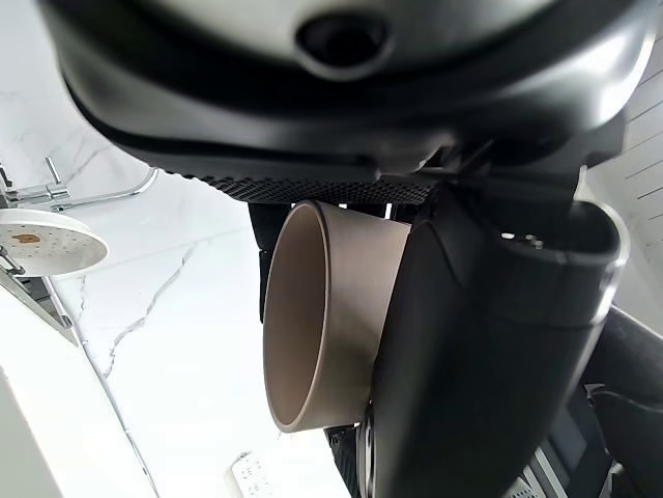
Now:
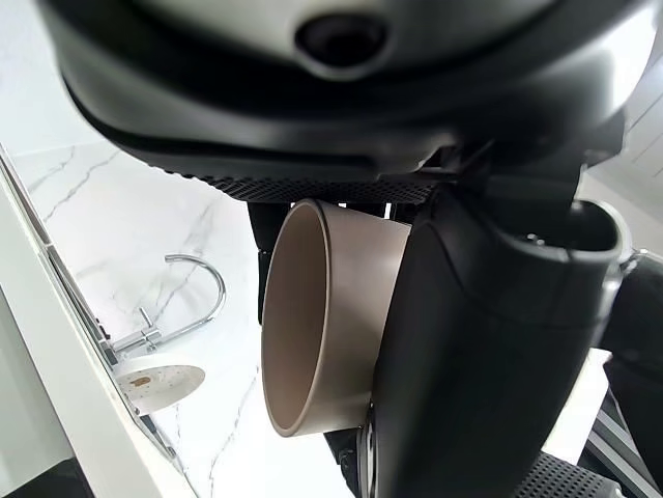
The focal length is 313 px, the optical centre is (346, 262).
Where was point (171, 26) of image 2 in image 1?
on the gripper
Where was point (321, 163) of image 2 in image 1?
on the gripper
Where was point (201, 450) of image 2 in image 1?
[105, 326]
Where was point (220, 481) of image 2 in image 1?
[121, 358]
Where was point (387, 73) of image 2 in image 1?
on the gripper
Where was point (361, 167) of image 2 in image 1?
on the gripper
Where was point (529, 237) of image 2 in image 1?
on the gripper
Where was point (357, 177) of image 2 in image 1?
on the gripper
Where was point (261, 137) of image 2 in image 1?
on the gripper
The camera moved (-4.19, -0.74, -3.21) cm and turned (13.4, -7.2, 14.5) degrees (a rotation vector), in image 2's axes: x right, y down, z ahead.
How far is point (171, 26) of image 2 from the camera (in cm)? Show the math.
Same point in image 1: it moves with the camera, so can't triangulate
Depth ≈ 4.0 cm
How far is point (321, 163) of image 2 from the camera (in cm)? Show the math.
Same point in image 1: it moves with the camera, so can't triangulate
Depth ≈ 6.2 cm
